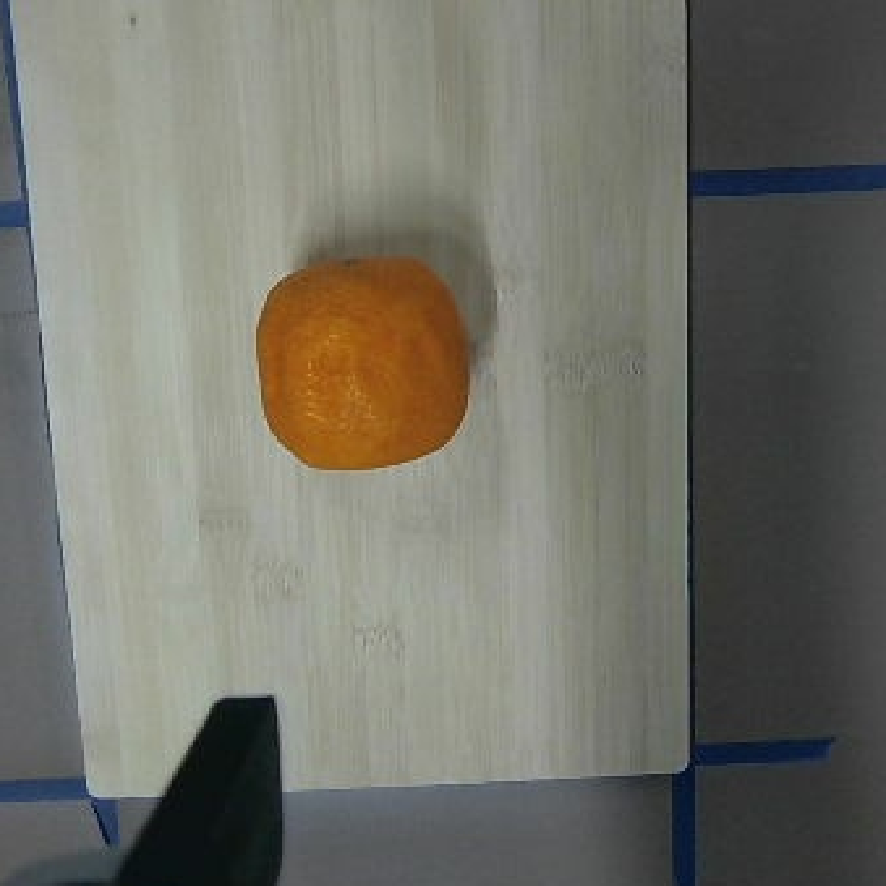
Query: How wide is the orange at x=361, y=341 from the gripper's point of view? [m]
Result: 0.069 m wide.
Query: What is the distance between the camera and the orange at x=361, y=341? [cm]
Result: Close to 38.6 cm.
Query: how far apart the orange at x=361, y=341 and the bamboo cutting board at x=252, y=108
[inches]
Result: Close to 4.2 in.
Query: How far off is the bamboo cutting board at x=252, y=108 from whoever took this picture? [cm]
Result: The depth is 43.7 cm.
